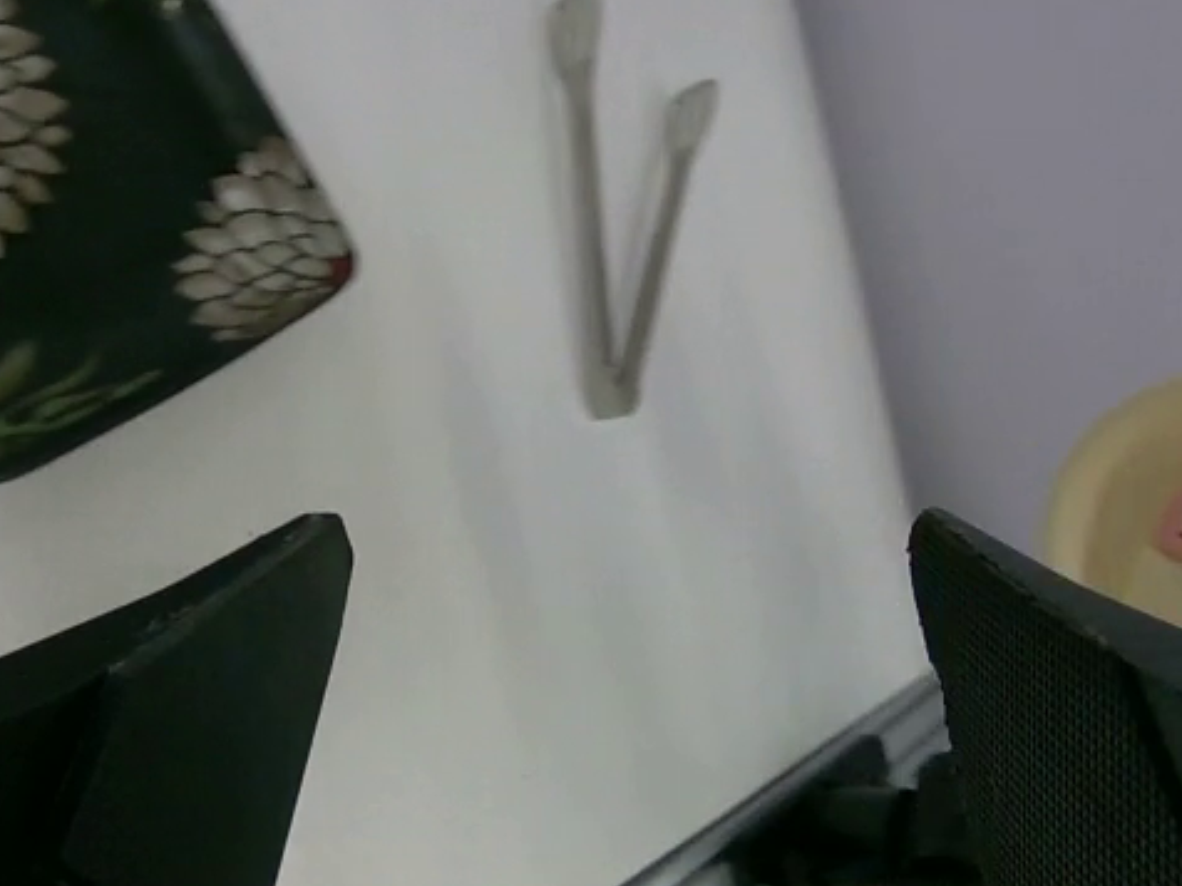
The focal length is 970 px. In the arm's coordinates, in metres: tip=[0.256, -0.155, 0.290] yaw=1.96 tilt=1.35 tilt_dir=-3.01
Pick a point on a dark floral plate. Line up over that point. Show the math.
Dark floral plate: pixel (68, 209)
Where the gripper would land: (27, 660)
Gap right in the image ~ -0.022 m (as if seen from straight overhead; perspective puts the point's pixel right of the landing spot)
Gap up in the image ~ 0.162 m
Image right, in the arm's axes = (cos(yaw), sin(yaw)) = (cos(1.96), sin(1.96)) = (-0.379, 0.925)
Image up, in the arm's axes = (-sin(yaw), cos(yaw)) = (-0.925, -0.379)
Move = gap right * image right + gap up * image up = -0.022 * (-0.379, 0.925) + 0.162 * (-0.925, -0.379) = (-0.142, -0.082) m
New position = tip + move = (0.256, -0.155) + (-0.142, -0.082) = (0.114, -0.237) m
Length of the move = sqrt((-0.142)**2 + (-0.082)**2) = 0.164 m
Lined up to begin with (within 0.02 m)? 0.164 >= 0.02, so no
